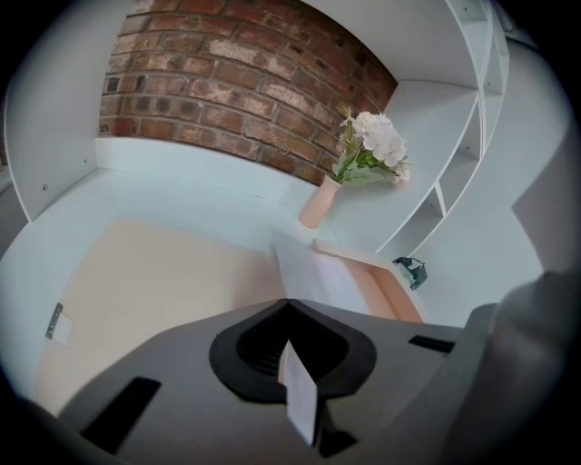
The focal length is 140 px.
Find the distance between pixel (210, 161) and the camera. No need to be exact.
10 inches
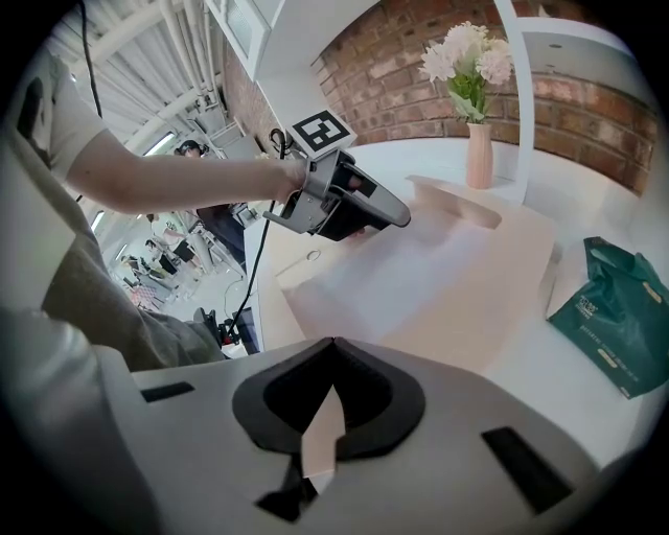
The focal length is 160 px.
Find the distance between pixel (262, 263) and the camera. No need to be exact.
14 inches
